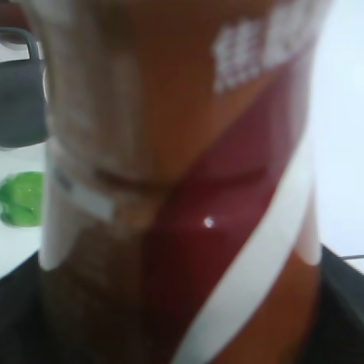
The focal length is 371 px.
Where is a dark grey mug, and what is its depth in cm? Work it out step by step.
Location: (10, 106)
Edge pixels: (0, 28), (7, 148)
Size in pixels = sqrt((7 - 0)^2 + (148 - 28)^2) = 120 px
True size ≈ 12.1 cm
Depth = focal length * true size / size in pixels = 371 * 12.1 / 120 = 37.4 cm
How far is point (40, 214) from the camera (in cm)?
39.2
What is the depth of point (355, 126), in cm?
51.4
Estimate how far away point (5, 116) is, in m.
0.355
